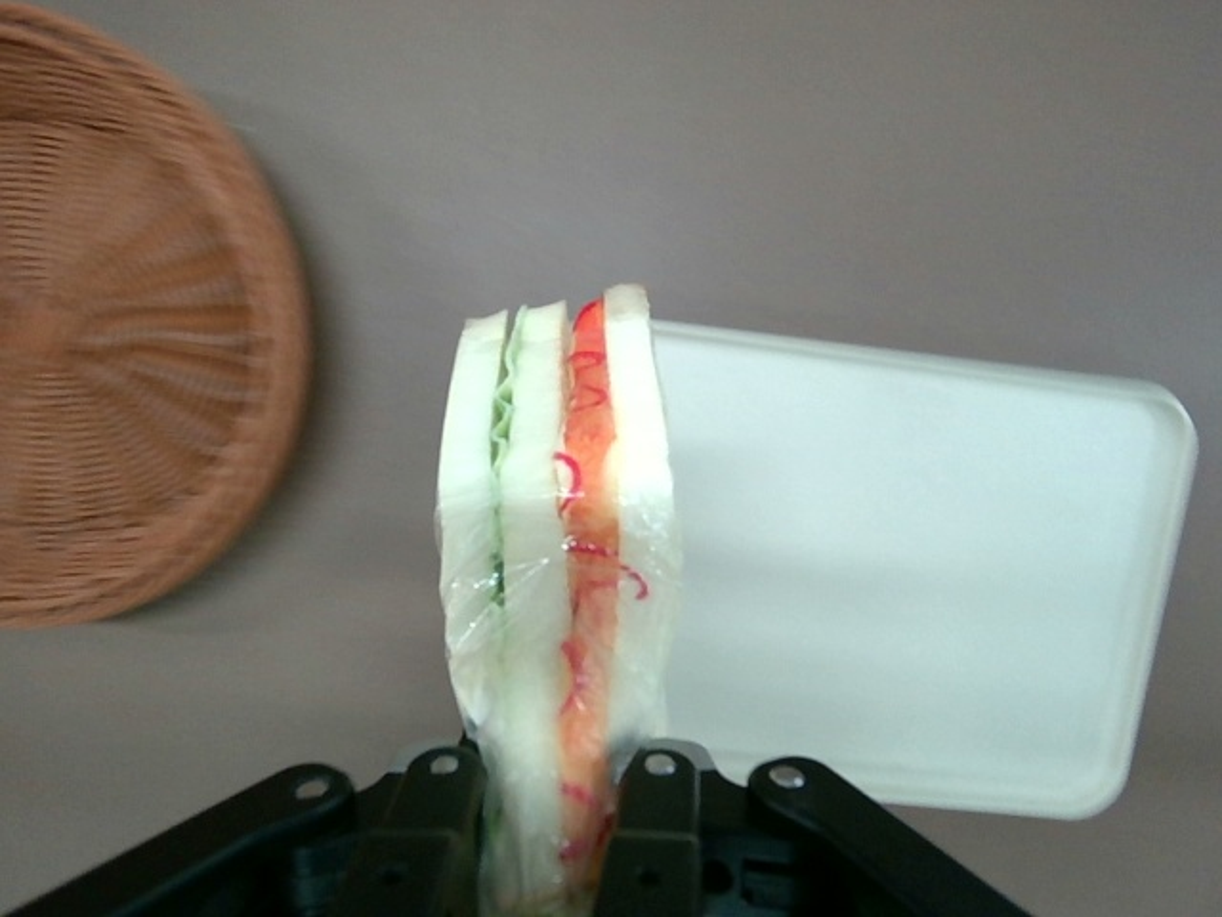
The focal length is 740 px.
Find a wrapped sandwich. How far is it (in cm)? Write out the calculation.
Position in the image: (554, 574)
Opposite edges: (446, 615), (678, 594)
Apparent span = √((678 − 446)² + (615 − 594)²) = 233 px
Actual span ≈ 4.1 cm
Depth = focal length × actual span / apparent span = 740 × 4.1 / 233 = 13.0 cm
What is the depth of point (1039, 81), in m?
0.417
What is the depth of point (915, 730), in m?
0.452
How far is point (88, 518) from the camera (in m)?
0.401
